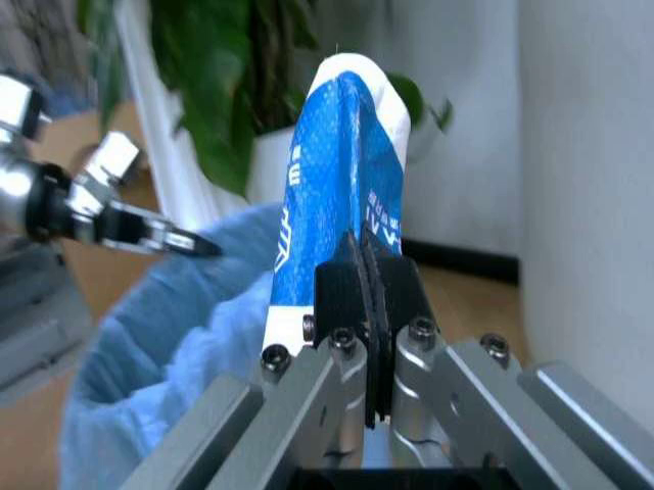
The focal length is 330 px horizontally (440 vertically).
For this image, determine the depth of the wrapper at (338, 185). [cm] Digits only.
14.1

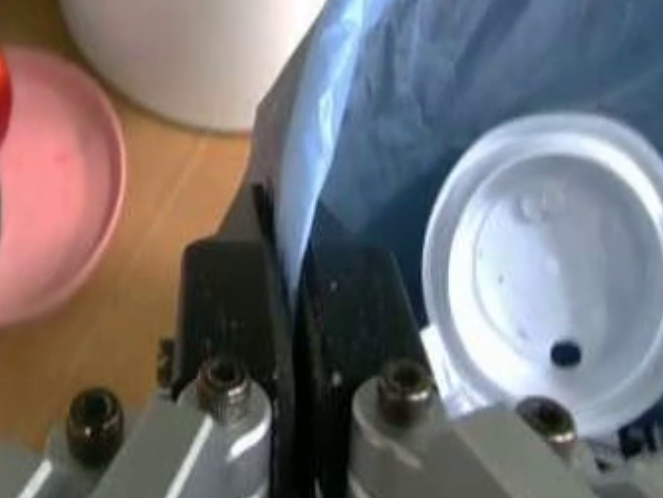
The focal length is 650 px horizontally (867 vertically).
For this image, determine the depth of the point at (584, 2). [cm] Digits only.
20.7

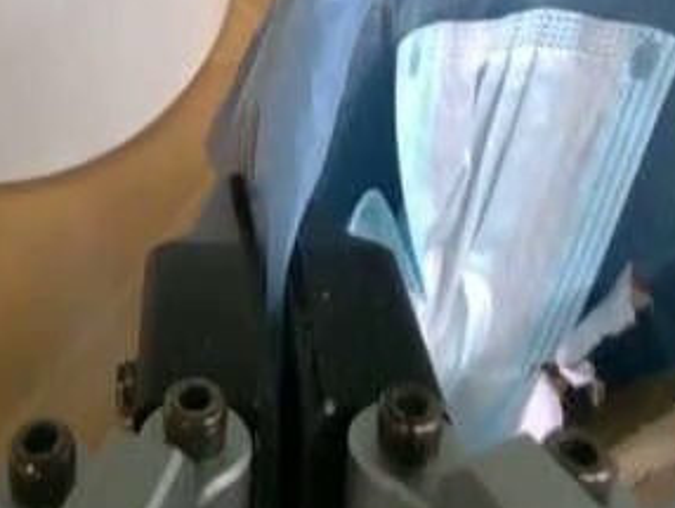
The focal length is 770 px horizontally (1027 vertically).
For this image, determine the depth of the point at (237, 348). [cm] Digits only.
10.2

